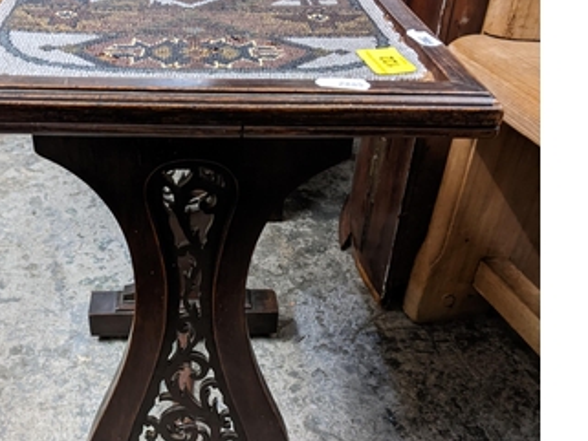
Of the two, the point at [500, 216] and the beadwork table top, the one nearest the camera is the beadwork table top.
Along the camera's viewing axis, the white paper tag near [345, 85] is 65.1 centimetres out.
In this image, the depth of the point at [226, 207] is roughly 72.1 centimetres.
